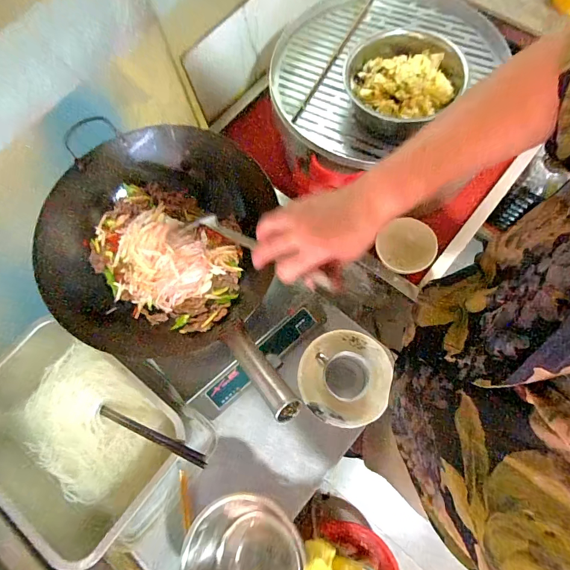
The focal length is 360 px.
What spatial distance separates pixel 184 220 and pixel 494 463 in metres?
0.590

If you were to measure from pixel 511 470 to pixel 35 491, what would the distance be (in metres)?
0.718

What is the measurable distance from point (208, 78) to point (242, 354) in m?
0.668

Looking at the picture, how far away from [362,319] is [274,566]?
1.502ft

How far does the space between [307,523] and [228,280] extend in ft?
2.942

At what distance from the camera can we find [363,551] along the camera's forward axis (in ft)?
3.439

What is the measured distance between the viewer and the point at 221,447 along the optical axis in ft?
2.229

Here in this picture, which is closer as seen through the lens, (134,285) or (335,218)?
(335,218)

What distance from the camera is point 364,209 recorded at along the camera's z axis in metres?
0.392

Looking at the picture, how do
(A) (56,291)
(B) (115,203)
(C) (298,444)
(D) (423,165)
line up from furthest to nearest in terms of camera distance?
(C) (298,444) > (B) (115,203) > (A) (56,291) > (D) (423,165)

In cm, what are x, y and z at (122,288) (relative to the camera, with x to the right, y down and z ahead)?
(-27.2, 0.6, 60.5)

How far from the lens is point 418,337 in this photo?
38.2 centimetres

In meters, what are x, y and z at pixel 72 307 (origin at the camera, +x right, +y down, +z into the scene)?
(-0.336, 0.036, 0.573)

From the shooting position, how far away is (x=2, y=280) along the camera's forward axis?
667mm

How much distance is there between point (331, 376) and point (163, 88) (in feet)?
2.226

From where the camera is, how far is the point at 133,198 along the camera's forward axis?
64.3 centimetres

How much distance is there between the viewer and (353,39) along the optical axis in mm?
733

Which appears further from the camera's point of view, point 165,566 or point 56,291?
point 165,566

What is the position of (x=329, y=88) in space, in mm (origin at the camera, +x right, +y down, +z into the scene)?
(87, -377, 697)

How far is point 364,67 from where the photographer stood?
2.167 feet

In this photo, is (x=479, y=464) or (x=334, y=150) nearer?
(x=479, y=464)

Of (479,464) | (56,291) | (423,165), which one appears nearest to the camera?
(479,464)

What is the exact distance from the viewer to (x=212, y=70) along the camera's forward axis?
80.7 centimetres
